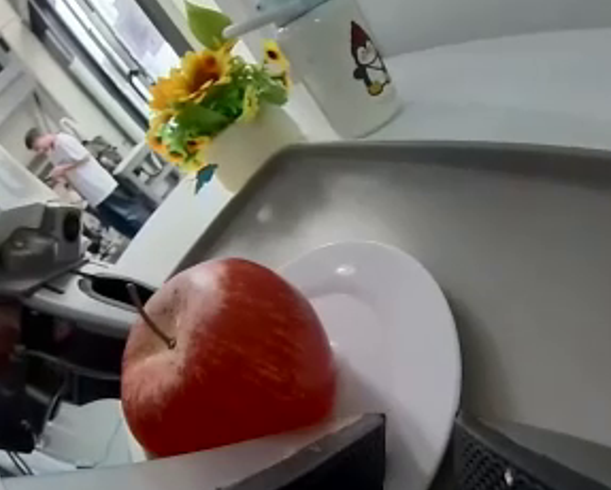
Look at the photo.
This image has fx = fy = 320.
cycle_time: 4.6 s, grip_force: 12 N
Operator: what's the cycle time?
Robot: 4.6 s
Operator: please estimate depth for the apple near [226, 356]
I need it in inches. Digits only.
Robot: 3.6
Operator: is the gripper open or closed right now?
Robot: The gripper is open.
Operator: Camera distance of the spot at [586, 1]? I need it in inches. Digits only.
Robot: 10.5
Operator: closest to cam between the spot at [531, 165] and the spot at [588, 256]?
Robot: spot at [588, 256]
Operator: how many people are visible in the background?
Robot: one person
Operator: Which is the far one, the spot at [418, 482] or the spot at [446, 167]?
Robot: spot at [446, 167]
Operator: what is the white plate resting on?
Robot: the grey tray
